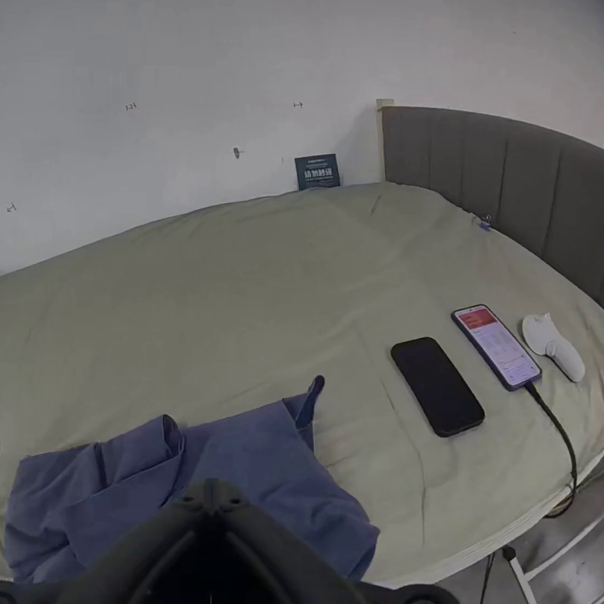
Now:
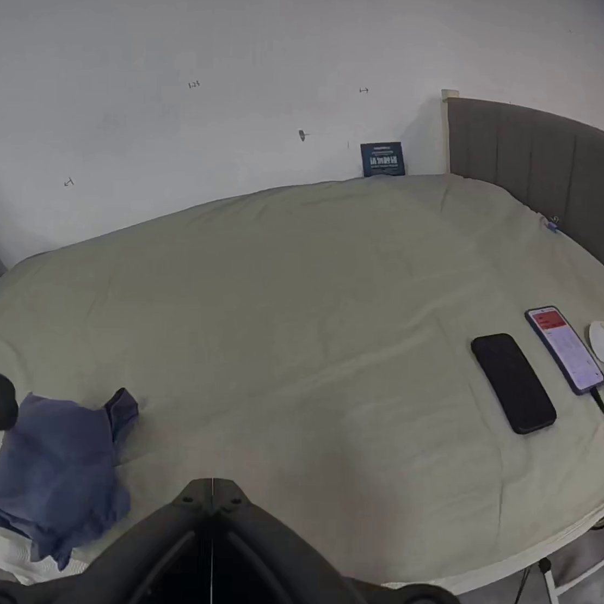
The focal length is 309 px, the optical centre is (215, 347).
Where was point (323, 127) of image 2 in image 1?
[258, 143]
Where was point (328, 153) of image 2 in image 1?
[264, 169]
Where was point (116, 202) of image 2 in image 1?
[58, 226]
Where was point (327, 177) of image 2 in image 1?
[262, 192]
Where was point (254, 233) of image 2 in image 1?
[185, 254]
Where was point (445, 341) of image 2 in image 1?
[364, 350]
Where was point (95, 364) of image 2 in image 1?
[32, 392]
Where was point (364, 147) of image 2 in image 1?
[299, 161]
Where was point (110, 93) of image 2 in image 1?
[50, 117]
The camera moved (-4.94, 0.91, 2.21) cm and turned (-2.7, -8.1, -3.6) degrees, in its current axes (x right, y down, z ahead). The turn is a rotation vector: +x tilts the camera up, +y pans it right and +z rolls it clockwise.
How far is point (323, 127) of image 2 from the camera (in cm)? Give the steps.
Same point in image 1: (258, 143)
Lens distortion: too large to triangulate
Depth ≈ 90.7 cm
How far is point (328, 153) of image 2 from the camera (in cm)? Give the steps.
Same point in image 1: (264, 169)
Lens distortion: too large to triangulate
Depth ≈ 96.9 cm
